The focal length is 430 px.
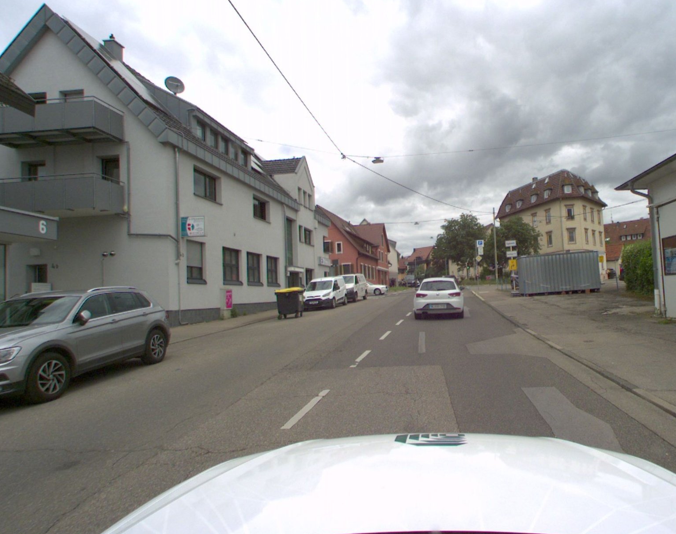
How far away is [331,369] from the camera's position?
24.8 ft

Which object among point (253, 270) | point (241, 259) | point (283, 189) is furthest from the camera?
point (283, 189)

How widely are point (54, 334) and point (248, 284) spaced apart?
16.9 m

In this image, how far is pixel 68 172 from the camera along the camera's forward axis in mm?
19371

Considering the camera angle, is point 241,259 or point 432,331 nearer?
point 432,331

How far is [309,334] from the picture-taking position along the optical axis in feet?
41.0

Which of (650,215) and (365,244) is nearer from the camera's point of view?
(650,215)

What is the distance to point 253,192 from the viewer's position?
2525cm

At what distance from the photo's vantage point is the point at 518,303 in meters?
18.6

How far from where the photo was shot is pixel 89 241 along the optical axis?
1892cm

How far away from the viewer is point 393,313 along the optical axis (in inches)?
699

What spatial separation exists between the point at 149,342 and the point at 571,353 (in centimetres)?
836

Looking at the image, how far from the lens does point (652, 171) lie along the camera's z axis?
1021cm

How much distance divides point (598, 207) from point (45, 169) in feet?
211

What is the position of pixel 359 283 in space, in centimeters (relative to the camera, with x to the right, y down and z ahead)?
(176, 115, 3070)

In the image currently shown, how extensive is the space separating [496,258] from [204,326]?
39030 millimetres

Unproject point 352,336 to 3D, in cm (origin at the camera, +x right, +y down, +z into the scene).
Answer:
(47, 183, 1151)

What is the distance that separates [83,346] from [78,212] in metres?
12.2

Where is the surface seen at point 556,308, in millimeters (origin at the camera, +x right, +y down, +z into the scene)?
(8142, 1547, 14650)

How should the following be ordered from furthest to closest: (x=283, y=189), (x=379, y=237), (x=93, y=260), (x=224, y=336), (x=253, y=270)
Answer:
(x=379, y=237) > (x=283, y=189) > (x=253, y=270) > (x=93, y=260) > (x=224, y=336)

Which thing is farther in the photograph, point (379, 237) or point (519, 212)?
point (519, 212)

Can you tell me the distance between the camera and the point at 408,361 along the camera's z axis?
25.2 ft

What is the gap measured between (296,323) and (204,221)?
577 cm
